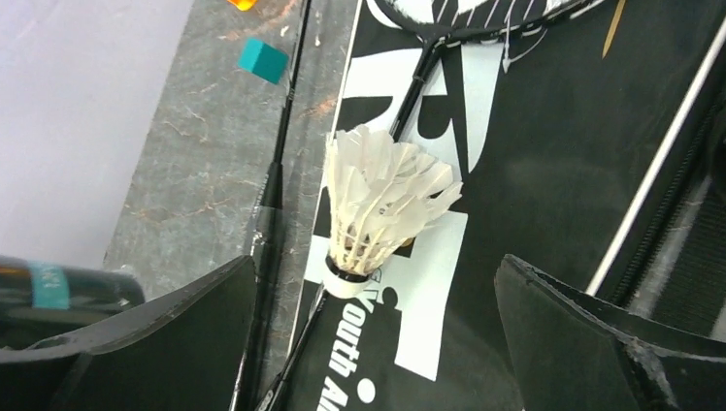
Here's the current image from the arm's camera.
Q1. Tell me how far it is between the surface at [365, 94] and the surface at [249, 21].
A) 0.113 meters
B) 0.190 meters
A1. B)

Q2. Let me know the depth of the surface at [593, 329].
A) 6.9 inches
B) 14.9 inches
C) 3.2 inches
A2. C)

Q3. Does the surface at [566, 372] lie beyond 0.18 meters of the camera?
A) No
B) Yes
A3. A)

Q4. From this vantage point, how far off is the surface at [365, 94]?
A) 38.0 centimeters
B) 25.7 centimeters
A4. B)

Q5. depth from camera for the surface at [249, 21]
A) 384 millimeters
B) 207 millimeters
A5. A)

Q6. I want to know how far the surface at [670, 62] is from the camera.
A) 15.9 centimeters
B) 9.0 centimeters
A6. A)

